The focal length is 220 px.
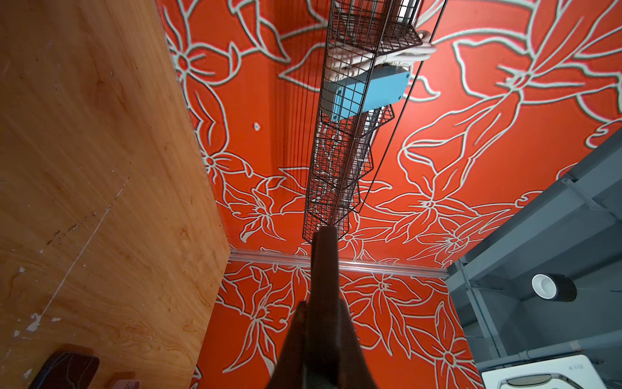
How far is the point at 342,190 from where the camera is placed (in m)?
0.593

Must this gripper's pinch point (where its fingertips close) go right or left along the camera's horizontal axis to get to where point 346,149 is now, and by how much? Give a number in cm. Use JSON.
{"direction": "right", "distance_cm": 7.8}

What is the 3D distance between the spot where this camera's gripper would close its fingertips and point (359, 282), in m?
0.902

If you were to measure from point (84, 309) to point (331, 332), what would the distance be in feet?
1.192

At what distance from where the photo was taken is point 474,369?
29.73 inches

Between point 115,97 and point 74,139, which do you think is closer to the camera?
point 74,139

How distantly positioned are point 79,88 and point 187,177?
252 millimetres

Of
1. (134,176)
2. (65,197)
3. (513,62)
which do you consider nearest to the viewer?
(65,197)

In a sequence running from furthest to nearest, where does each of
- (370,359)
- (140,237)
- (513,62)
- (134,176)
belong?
(370,359), (513,62), (140,237), (134,176)

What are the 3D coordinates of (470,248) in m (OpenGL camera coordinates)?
(0.598, -0.216, -0.836)

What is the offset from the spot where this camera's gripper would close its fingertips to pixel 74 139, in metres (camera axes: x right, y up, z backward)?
(-0.259, 0.099, -0.140)

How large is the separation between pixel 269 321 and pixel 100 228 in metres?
0.659

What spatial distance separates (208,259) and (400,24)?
2.266 feet

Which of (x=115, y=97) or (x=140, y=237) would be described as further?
(x=140, y=237)

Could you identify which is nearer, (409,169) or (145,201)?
(145,201)

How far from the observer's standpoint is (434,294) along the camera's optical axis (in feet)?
3.017

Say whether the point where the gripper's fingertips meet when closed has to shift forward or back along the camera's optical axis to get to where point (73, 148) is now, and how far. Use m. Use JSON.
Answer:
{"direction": "forward", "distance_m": 0.139}

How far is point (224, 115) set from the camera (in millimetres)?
492

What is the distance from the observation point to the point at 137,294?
35.7 centimetres

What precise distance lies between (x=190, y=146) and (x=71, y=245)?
272mm

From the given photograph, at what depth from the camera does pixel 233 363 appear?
698 mm

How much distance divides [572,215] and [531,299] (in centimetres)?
117.1

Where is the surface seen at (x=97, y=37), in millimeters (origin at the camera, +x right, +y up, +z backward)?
(-248, 161, -248)

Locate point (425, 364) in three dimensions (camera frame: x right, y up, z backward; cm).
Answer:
(38.0, -56.8, -74.9)

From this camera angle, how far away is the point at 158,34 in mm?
341

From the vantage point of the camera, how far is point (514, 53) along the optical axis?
15.40 inches

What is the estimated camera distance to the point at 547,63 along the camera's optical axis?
40.0cm
